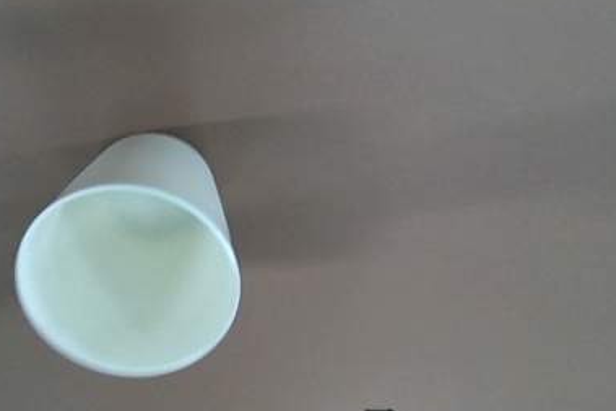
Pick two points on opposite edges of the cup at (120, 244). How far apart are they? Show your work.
True size ≈ 7.5 cm
Edges: (65, 189), (218, 342)
Size in pixels = √((218 − 65)² + (342 − 189)²) = 216 px
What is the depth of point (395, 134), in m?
0.271
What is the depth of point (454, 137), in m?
0.272
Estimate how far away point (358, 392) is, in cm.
32.9
